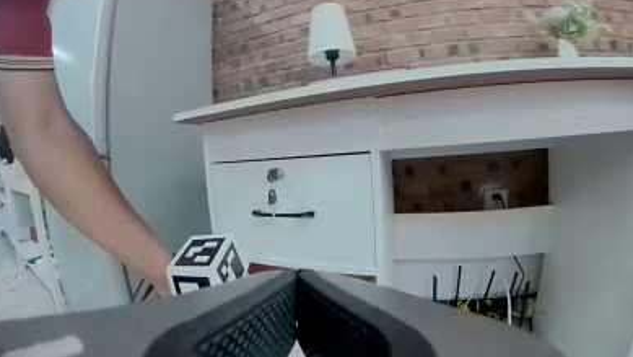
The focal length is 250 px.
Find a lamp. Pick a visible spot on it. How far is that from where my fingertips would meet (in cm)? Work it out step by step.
Where the fingertips would meet: pixel (287, 271), depth ≈ 10.7 cm
Lamp: pixel (331, 44), depth ≈ 70.8 cm
Ahead = object depth − fingertip depth = 70.8 − 10.7 = 60.1 cm
Right of the fingertips ≈ 9.2 cm
Down from the fingertips ≈ -38.9 cm
Total distance = √(ahead² + right² + down²) = √(60.1² + 9.2² + (-38.9)²) = 72.2 cm
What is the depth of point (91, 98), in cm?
53.3
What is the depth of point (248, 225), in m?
0.447
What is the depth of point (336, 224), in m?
0.386
